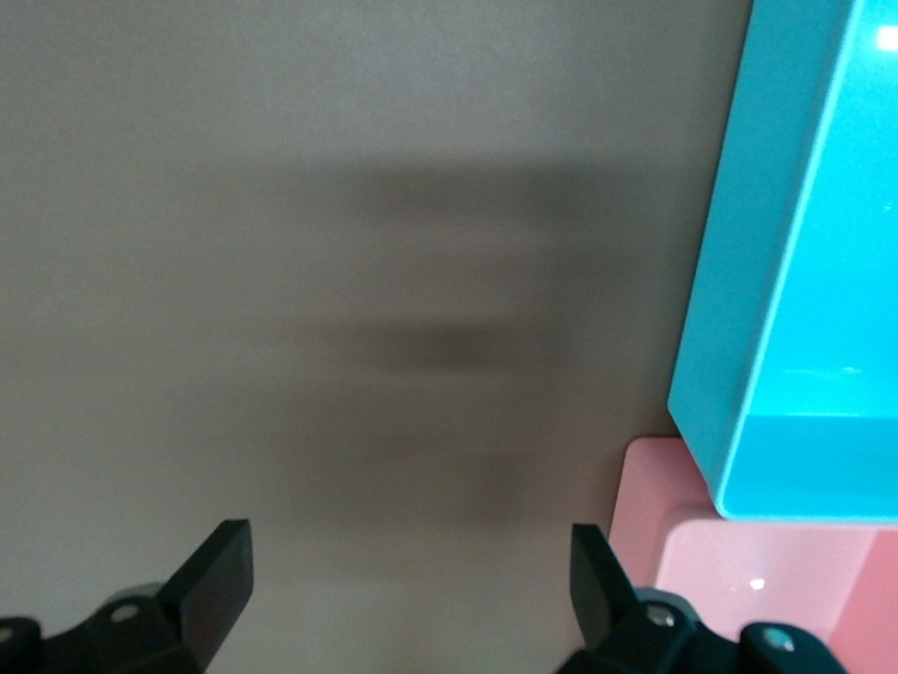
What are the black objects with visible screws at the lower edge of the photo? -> They are the fingers of the gripper.
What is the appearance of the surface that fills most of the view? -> A plain, smooth grey surface
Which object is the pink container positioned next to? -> The pink container is next to the bright blue container, which partly overlaps it in view.
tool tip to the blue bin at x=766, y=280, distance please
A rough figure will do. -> Around 0.21 metres
